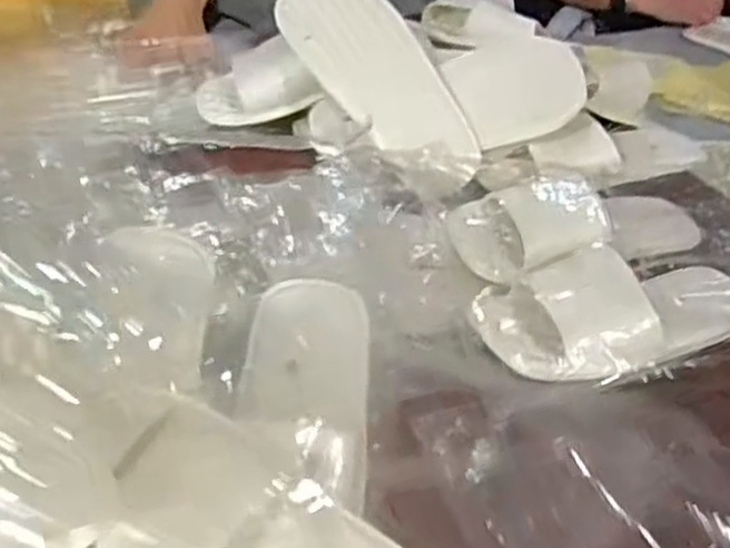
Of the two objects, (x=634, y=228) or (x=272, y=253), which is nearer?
(x=272, y=253)

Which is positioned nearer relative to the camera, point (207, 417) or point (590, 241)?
point (207, 417)

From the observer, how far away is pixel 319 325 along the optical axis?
1.880 ft

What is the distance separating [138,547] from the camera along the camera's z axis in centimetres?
44.4

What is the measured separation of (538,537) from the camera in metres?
0.533

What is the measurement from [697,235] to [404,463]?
1.313ft

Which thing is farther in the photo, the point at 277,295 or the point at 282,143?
the point at 282,143

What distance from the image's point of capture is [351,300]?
578 millimetres

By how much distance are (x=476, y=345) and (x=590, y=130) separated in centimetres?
35.9

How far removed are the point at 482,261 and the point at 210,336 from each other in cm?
25.3

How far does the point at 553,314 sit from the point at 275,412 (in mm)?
231

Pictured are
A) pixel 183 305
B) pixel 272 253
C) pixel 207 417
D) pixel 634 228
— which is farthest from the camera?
pixel 634 228

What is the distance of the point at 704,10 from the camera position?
1.537 meters

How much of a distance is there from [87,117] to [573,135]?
48.4 cm

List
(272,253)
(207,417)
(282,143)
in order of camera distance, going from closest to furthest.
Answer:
(207,417) → (272,253) → (282,143)

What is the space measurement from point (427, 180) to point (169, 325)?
11.65 inches

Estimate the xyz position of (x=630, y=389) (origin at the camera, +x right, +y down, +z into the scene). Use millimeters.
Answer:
(200, 87, 602)

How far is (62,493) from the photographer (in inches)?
17.01

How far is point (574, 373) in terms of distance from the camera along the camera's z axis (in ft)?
1.975

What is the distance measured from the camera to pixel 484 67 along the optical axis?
87.4cm

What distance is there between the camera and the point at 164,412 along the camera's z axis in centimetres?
47.4

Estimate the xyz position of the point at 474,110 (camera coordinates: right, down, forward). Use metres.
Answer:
(0.117, -0.167, 0.886)

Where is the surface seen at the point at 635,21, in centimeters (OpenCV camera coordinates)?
(51.6, -47.2, 158.6)
